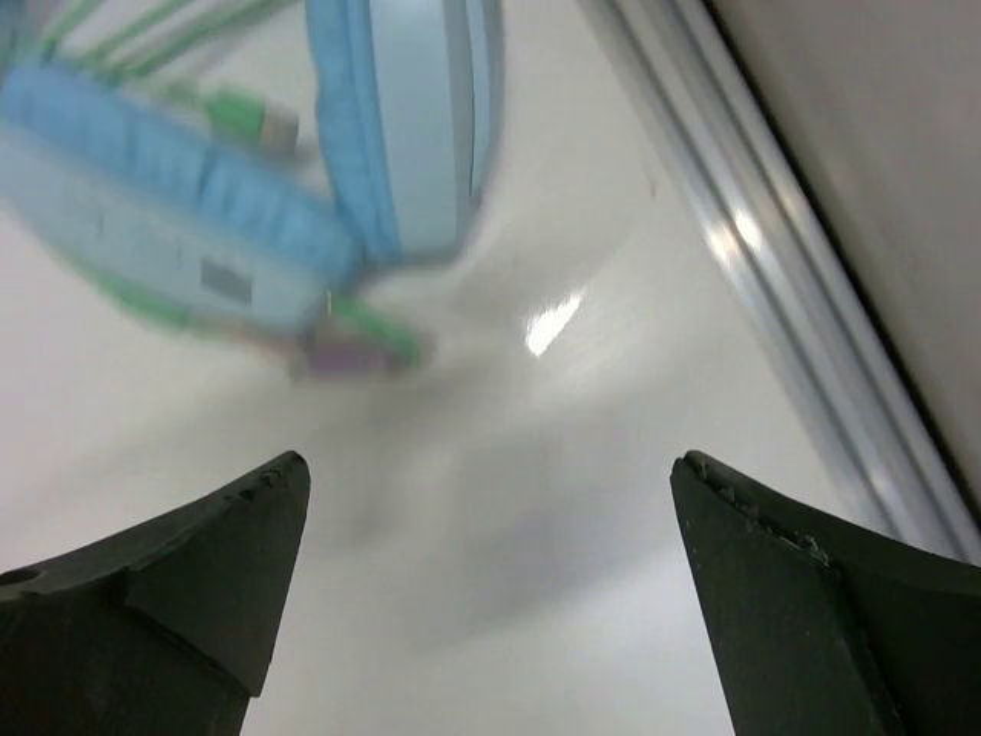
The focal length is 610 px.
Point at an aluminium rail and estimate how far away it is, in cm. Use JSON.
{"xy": [767, 261], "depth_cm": 25.4}
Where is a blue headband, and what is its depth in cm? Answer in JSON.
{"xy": [154, 198], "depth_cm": 15.6}
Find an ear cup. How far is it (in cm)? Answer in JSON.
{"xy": [414, 123], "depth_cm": 18.4}
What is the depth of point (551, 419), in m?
0.254
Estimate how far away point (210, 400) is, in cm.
25.1
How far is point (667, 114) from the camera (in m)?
0.252
